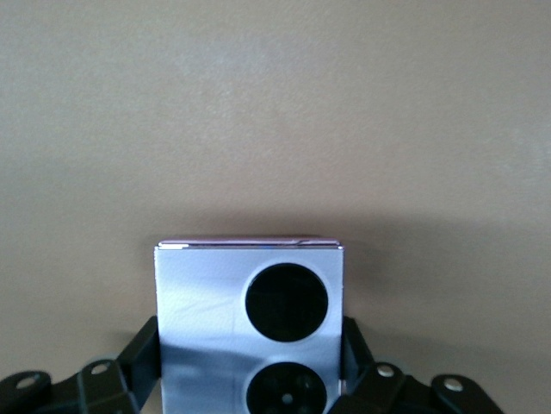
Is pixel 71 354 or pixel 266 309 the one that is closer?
pixel 266 309

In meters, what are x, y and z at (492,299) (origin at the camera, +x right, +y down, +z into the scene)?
(0.096, 0.041, 0.148)

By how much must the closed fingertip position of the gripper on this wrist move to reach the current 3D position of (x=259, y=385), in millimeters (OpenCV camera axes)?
(4, 11, -31)

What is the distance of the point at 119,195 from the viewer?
0.147 meters

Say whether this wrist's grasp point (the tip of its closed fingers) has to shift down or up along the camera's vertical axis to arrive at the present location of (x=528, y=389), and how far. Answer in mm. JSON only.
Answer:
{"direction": "down", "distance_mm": 23}

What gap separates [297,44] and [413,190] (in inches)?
3.12

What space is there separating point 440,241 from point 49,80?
184mm

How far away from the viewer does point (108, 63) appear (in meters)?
0.142

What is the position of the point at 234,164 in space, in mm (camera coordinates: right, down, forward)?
(-19, -19, 145)

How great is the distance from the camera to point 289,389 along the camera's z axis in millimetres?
132

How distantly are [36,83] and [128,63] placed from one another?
0.042m

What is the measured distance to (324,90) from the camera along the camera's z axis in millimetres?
141

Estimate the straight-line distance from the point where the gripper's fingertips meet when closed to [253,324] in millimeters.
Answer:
34

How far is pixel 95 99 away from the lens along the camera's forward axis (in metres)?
0.143

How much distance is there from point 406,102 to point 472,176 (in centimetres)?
4.3

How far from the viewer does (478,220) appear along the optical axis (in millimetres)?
145

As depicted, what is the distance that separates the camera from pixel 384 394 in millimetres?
97

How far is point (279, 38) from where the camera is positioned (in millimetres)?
139

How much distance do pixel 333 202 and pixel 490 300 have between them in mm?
84

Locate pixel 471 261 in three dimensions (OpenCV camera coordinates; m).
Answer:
(0.086, 0.024, 0.147)

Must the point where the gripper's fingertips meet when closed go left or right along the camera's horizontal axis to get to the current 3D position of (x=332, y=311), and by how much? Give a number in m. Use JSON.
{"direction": "right", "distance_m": 0.033}

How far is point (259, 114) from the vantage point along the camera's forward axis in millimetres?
142

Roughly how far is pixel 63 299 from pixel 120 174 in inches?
2.56
